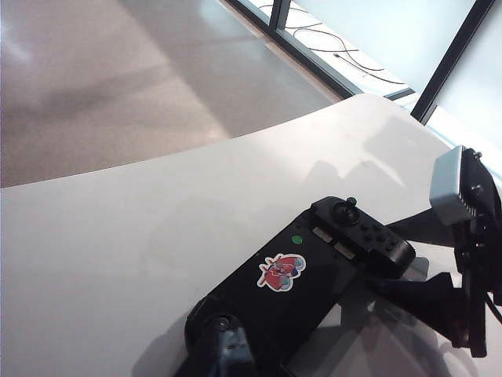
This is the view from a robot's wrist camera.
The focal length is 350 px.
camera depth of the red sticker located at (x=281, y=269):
31.1 centimeters.
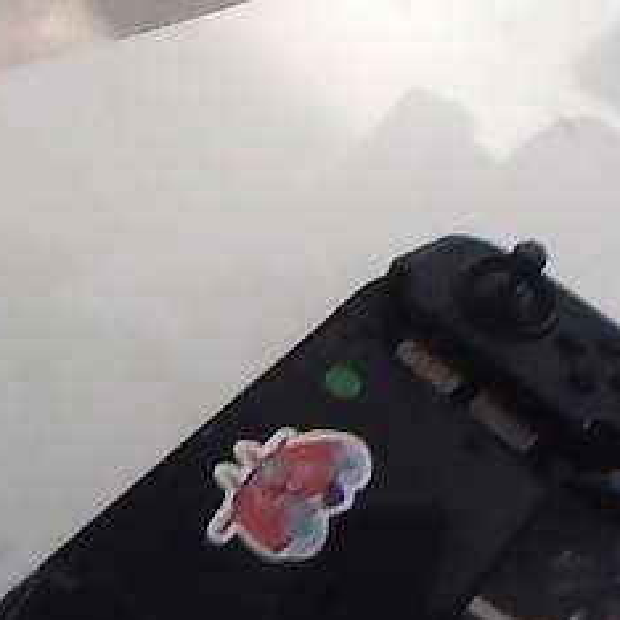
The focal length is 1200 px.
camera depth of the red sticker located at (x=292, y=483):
31.1 centimeters.
